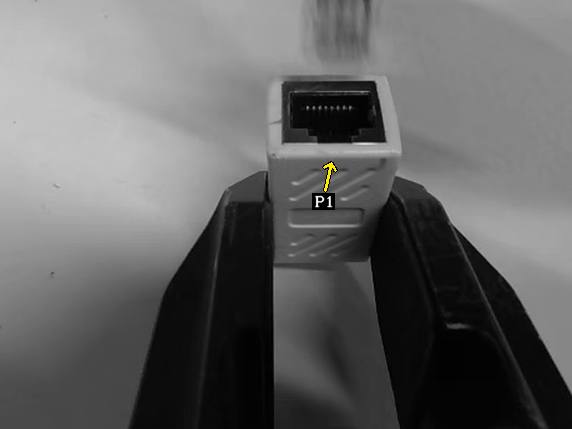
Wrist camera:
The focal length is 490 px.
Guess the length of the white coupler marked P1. Roughly 0.036 meters.
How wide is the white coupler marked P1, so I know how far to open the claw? Something like 0.021 meters.
